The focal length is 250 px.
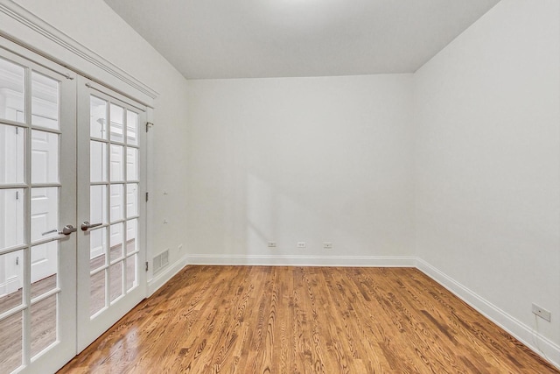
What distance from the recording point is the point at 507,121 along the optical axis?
2.20 m

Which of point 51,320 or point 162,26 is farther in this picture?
point 162,26

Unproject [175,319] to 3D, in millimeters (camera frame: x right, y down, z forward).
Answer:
(-987, 1248, 2355)

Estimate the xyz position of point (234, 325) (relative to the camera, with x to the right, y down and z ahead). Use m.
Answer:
(-0.41, 1.25, 2.25)

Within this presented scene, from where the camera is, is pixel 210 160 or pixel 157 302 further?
pixel 210 160

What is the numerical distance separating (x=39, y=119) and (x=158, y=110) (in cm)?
151

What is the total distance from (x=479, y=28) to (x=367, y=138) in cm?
167

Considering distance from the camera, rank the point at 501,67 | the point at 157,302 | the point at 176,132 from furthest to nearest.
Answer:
the point at 176,132, the point at 157,302, the point at 501,67

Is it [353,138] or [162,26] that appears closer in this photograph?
[162,26]

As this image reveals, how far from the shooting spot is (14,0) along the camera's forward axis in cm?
146

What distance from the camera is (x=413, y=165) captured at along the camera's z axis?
374cm

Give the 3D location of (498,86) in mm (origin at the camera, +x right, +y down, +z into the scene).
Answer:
(2009, -926, 2295)

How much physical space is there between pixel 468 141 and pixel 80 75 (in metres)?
3.65

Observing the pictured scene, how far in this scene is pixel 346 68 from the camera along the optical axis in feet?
11.5

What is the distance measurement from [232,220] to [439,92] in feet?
10.9

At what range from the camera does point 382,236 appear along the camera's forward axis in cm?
377

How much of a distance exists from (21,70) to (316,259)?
3618mm

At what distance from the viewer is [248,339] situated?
2055 mm

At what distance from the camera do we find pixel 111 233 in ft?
7.40

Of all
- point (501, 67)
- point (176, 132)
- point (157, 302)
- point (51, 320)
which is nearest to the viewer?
point (51, 320)

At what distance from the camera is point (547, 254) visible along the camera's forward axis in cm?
188

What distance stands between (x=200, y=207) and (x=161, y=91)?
1717 mm

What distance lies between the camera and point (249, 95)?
384cm
